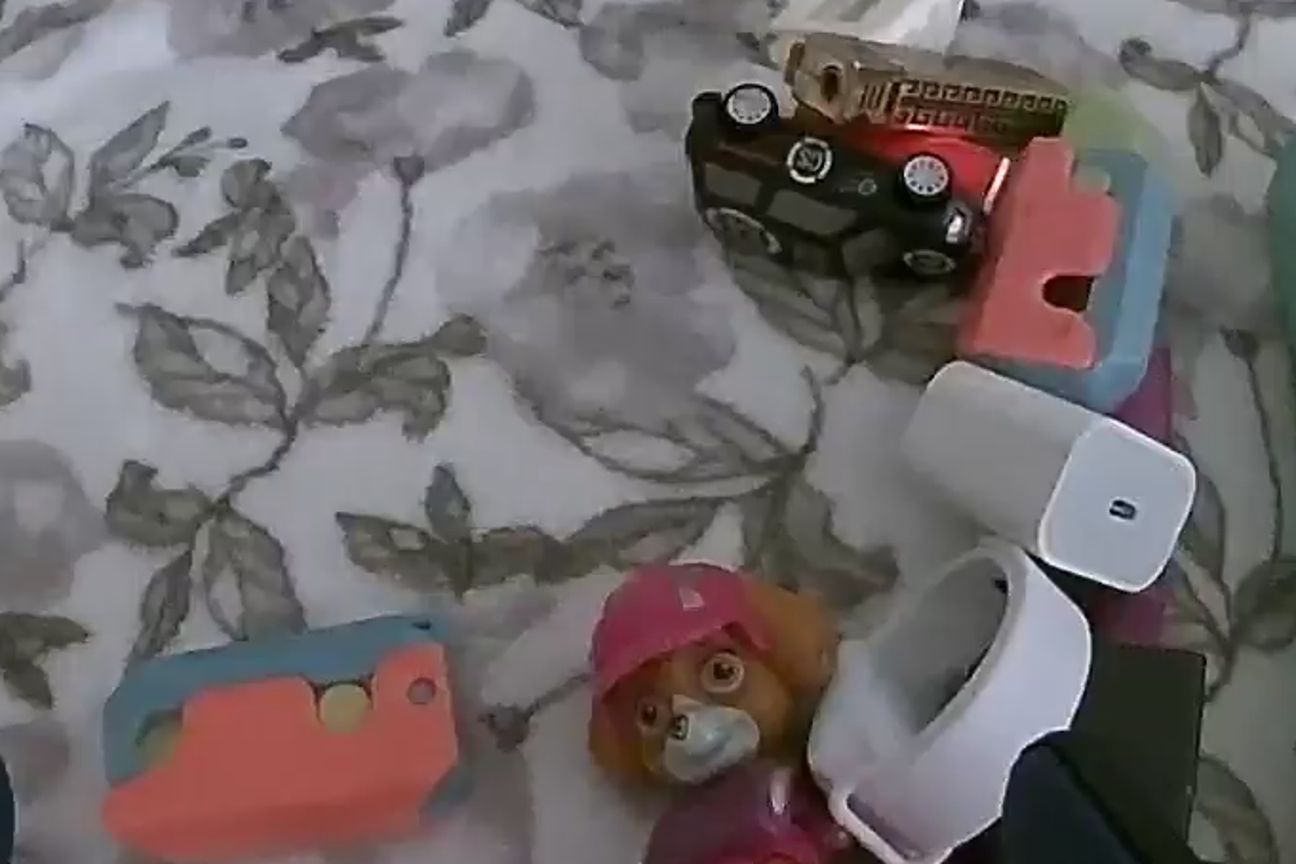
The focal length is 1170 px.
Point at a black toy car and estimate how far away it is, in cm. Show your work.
Location: (788, 191)
Opposite edges: (686, 138), (972, 264)
Size in the image = sqrt((972 - 686)^2 + (264 - 138)^2) = 313 px
Actual size: about 7.1 cm
Depth = focal length * actual size / size in the image = 1170 * 7.1 / 313 = 26.5 cm
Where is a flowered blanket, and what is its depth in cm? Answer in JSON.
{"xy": [90, 183], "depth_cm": 31.8}
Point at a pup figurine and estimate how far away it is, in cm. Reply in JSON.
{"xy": [714, 663], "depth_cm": 19.5}
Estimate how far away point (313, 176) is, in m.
0.307
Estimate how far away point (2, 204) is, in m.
0.320
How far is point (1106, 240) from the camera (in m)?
0.235
